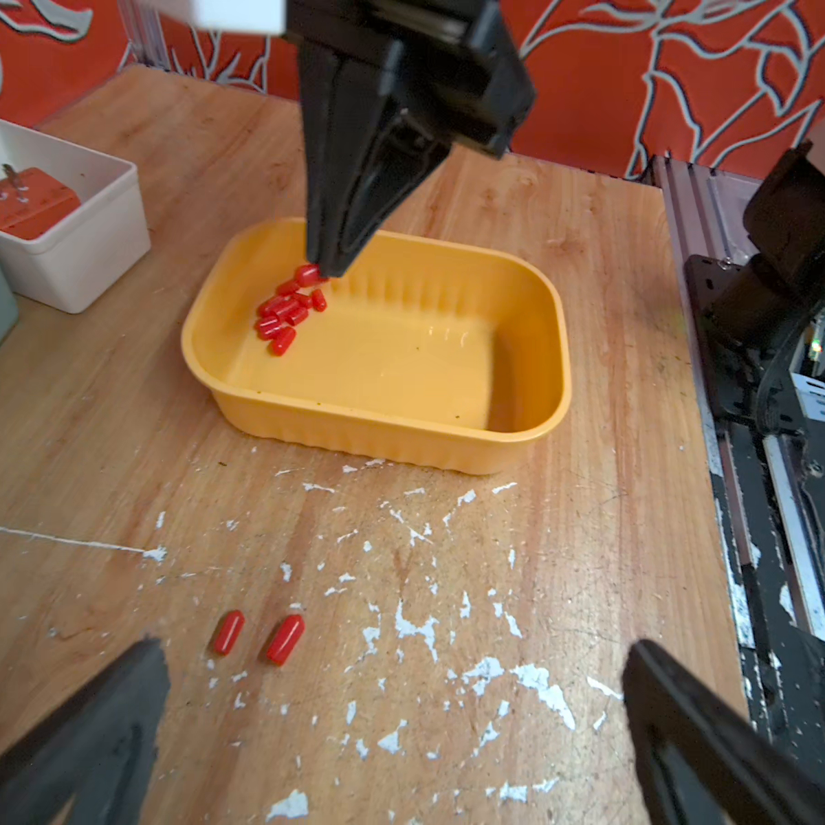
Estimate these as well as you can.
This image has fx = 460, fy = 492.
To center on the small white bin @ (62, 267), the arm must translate left.
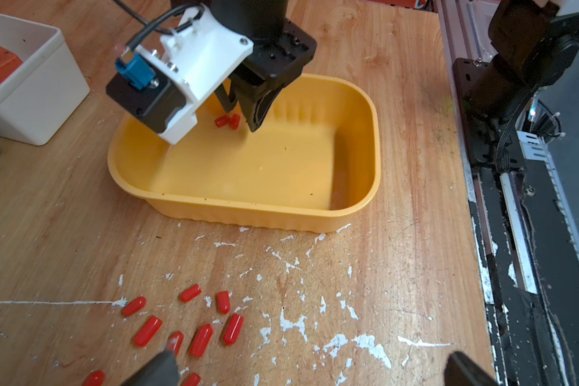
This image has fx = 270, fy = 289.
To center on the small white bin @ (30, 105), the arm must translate left.
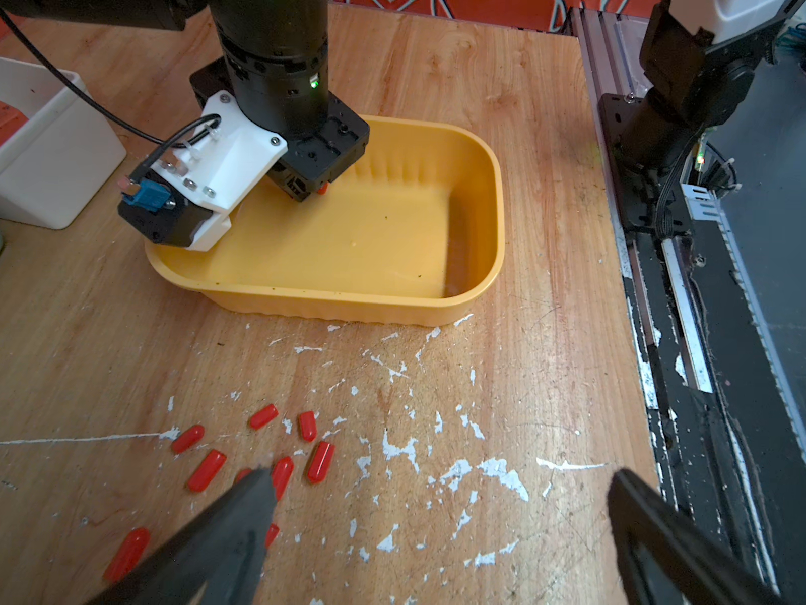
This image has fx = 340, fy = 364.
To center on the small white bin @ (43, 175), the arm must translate left.
